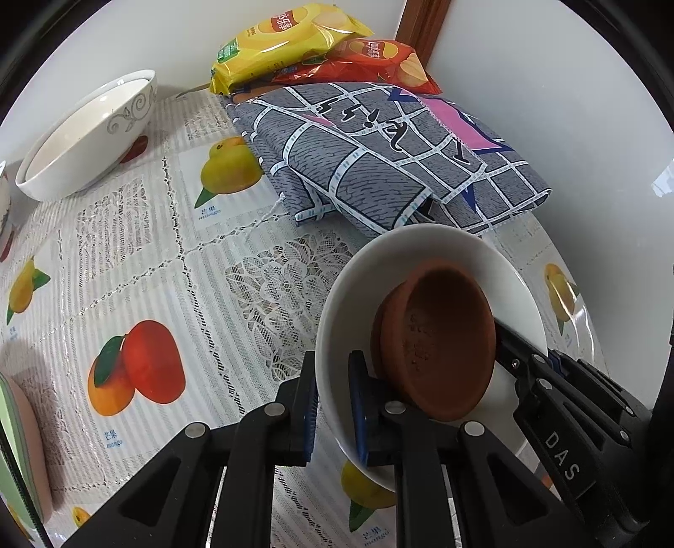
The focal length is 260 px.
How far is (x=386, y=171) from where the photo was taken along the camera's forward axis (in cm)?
11.7

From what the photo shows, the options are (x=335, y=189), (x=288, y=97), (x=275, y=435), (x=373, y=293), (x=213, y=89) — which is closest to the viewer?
(x=275, y=435)

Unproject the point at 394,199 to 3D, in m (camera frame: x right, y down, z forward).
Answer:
(0.028, -0.044, 0.113)

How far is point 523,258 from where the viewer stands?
200mm

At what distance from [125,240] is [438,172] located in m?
0.25

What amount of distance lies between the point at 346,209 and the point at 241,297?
0.08 meters

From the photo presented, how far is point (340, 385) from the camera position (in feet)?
0.30

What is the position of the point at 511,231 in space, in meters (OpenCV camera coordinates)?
(0.180, -0.062, 0.210)

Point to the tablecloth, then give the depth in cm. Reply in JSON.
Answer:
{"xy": [177, 270], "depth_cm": 14.5}

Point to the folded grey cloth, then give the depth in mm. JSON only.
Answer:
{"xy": [379, 156], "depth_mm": 122}

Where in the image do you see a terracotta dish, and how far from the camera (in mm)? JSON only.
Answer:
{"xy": [438, 346], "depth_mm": 121}

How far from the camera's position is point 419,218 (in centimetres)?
16.0

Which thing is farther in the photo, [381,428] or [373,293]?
[373,293]

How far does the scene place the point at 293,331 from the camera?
144 mm

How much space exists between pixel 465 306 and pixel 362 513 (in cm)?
13.1

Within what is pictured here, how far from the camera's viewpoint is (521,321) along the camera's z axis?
11.4 cm

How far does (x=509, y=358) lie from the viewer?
0.11 metres

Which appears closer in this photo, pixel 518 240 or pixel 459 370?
pixel 459 370

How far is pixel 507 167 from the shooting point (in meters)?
0.19

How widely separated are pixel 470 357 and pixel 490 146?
230 mm
